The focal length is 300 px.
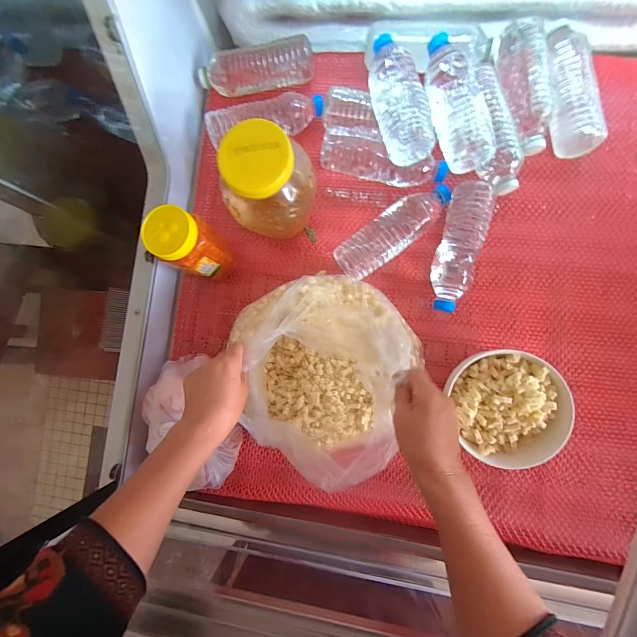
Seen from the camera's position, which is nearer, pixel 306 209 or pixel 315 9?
pixel 306 209

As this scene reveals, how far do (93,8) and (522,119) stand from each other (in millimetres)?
602

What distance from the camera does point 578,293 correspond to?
492 millimetres

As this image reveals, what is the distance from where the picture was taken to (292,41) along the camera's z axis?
512mm

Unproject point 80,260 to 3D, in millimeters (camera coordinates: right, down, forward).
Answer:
(-664, -158, 829)

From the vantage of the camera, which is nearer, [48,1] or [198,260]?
[198,260]

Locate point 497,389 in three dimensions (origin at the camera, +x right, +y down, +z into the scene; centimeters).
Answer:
(24.7, 9.9, 42.3)

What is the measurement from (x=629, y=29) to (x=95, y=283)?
1.26 m

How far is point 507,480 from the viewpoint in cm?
47.8

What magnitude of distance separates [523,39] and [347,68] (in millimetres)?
280

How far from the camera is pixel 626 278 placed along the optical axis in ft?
1.58

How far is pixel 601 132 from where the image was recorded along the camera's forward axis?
46.5 centimetres

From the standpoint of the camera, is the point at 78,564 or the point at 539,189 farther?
the point at 539,189

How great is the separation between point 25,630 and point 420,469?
32.6 cm

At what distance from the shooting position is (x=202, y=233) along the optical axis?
43.4 centimetres

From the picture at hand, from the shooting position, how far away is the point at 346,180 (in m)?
0.54

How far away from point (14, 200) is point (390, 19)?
717 mm

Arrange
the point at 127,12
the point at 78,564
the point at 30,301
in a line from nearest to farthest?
the point at 78,564 → the point at 127,12 → the point at 30,301

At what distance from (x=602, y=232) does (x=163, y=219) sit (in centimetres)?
66.8

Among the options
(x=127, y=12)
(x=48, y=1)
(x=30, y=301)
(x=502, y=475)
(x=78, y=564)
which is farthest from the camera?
(x=30, y=301)

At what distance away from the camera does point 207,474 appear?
448 mm

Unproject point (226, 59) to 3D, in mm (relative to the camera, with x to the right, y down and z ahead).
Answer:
(-161, -445, 526)

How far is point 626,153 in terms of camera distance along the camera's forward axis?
50.2 cm
